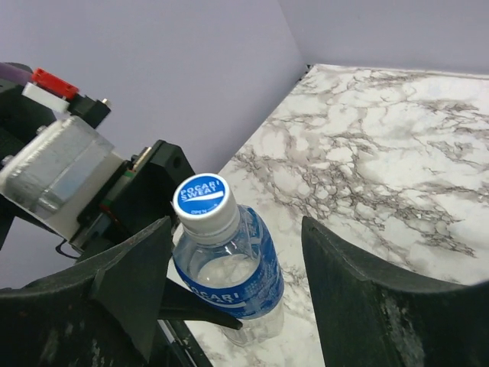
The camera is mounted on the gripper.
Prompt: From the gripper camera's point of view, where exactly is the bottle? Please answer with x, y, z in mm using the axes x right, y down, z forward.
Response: (-12, 38, 163)

